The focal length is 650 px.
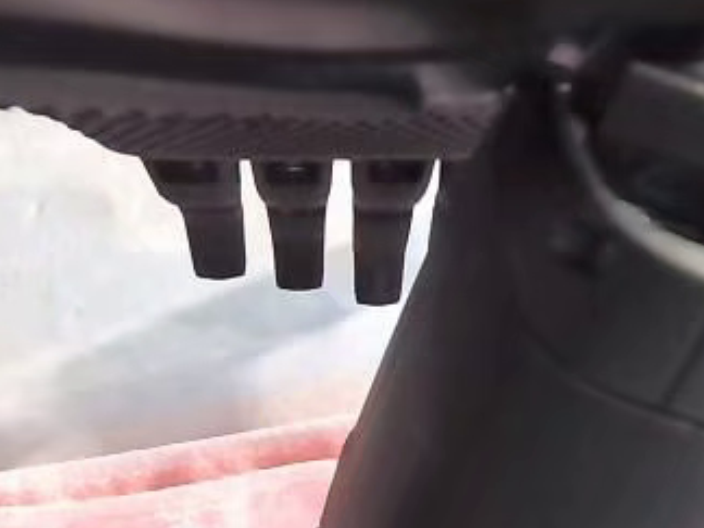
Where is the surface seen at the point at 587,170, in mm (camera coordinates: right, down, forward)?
(19, -7, 52)

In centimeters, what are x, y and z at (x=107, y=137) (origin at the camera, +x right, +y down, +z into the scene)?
(-2.9, -1.5, 7.9)

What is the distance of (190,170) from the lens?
0.139 m

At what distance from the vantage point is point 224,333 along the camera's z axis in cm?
23.8

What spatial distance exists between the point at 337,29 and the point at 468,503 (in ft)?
0.144

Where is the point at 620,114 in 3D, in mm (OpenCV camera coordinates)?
(21, -11, 51)

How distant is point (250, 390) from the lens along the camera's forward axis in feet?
0.787

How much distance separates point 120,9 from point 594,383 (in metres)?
0.049

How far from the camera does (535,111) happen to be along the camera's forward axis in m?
0.055

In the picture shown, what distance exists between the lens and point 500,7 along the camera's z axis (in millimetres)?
50

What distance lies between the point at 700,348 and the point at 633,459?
1.1 centimetres

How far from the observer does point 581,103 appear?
5.3cm

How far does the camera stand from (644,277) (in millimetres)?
48

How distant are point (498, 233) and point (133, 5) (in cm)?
3.5

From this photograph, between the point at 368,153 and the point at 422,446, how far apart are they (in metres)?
0.035

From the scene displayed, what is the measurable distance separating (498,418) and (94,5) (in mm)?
49

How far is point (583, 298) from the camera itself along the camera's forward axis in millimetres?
51

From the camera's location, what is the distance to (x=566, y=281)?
52mm
